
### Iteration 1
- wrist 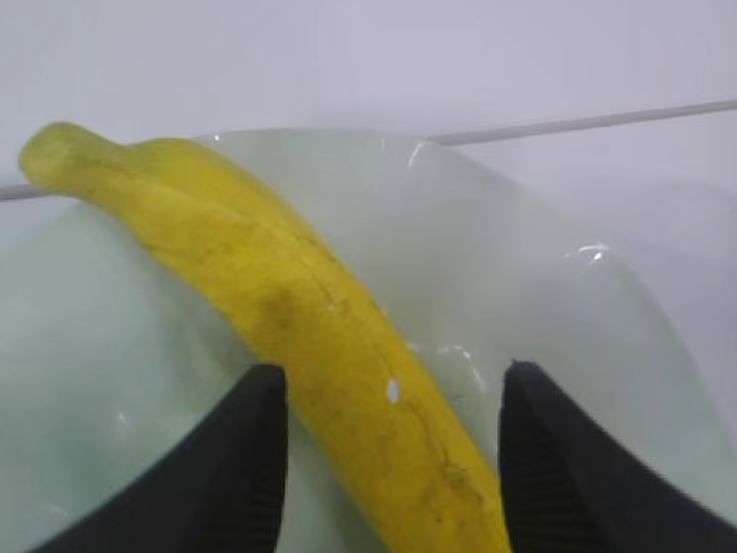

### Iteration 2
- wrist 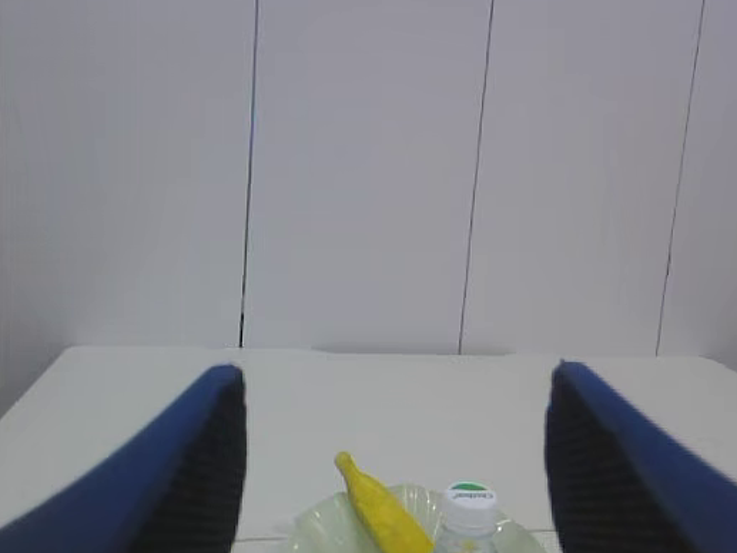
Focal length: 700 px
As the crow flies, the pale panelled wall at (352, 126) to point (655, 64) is 54.2 centimeters.
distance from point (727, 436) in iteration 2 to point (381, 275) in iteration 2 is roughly 57.3 centimeters
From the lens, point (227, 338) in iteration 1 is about 22.7 centimeters away.
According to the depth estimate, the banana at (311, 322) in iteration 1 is 19.9 centimeters from the camera.
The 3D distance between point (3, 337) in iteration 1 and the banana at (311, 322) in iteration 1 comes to 7.7 centimeters.
